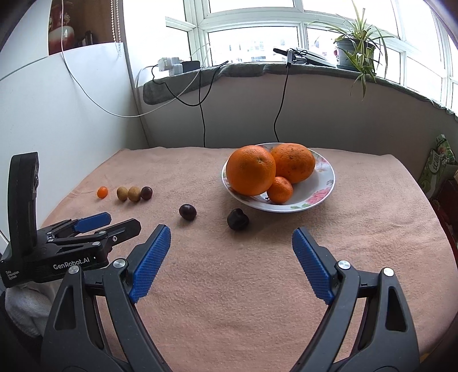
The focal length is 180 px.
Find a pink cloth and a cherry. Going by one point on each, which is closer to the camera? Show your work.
Pink cloth: pixel (229, 286), depth ≈ 15.7 cm
Cherry: pixel (238, 219), depth ≈ 21.4 cm
Compare the depths: 15.7 < 21.4
Closer to the camera: pink cloth
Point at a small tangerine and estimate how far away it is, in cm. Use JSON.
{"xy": [280, 189], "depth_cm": 22.8}
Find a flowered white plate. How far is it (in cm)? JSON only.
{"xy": [315, 189], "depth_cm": 23.8}
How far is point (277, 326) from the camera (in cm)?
11.5
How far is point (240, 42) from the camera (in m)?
0.963
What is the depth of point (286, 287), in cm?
14.8
